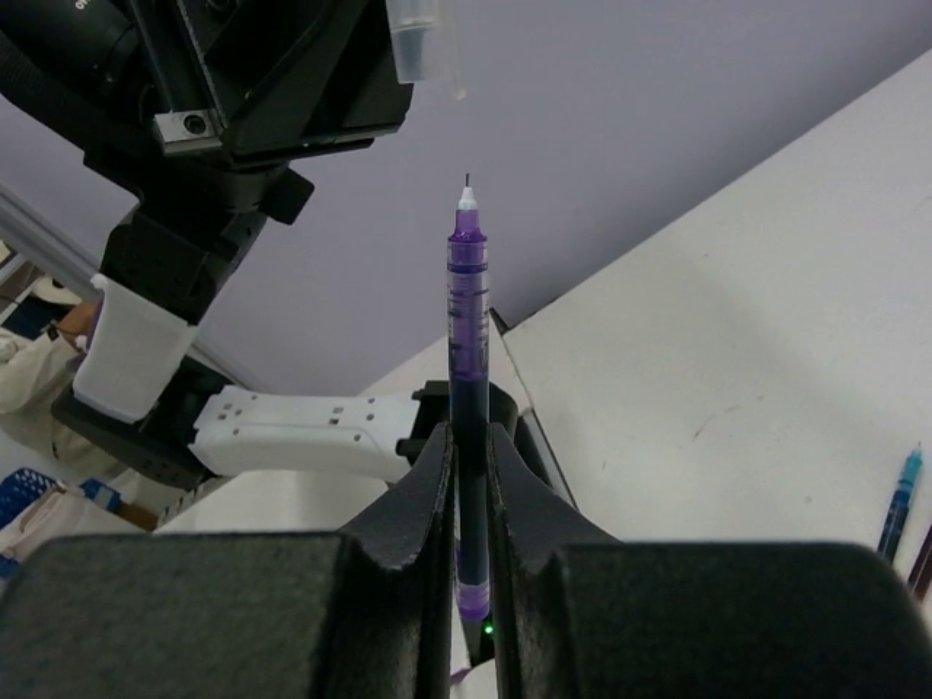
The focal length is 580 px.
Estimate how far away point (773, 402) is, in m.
0.44
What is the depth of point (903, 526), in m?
0.34
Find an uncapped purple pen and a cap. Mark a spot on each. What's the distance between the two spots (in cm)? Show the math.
Uncapped purple pen: at (466, 321), depth: about 13.2 cm
Cap: at (423, 37), depth: about 11.7 cm
Difference across the image: about 5.8 cm
Depth difference = 13.2 - 11.7 = 1.5 cm
Distance = sqrt(difference across the image^2 + depth difference^2) = sqrt(5.8^2 + 1.5^2) = 6.0 cm
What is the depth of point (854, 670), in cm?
3.0
